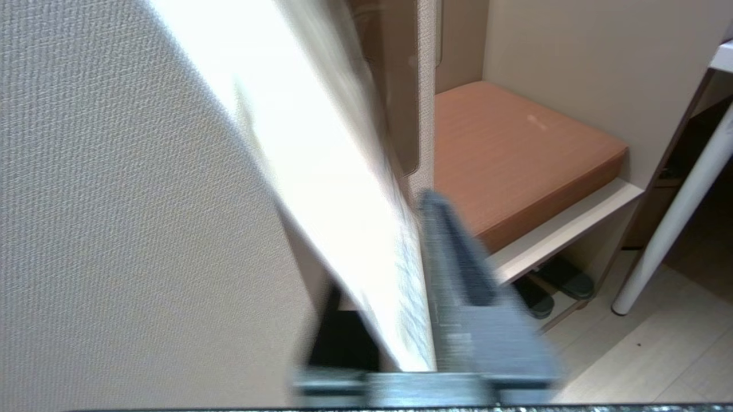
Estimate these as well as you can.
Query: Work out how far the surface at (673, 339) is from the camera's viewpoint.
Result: 95.4cm
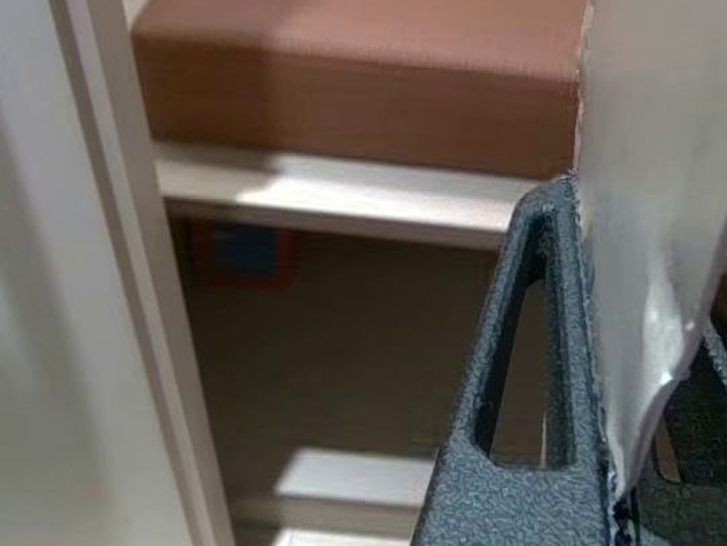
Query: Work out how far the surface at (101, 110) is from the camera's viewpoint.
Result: 46.2cm
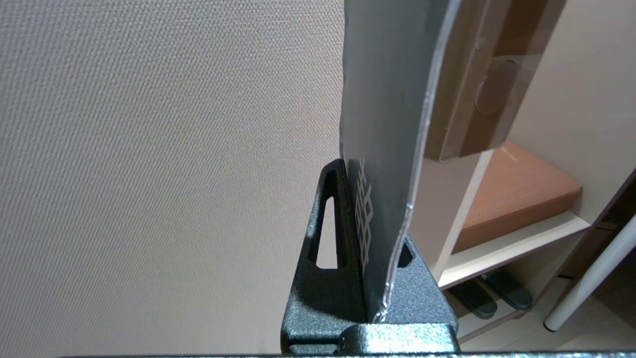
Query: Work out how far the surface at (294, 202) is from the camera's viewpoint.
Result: 21.5cm
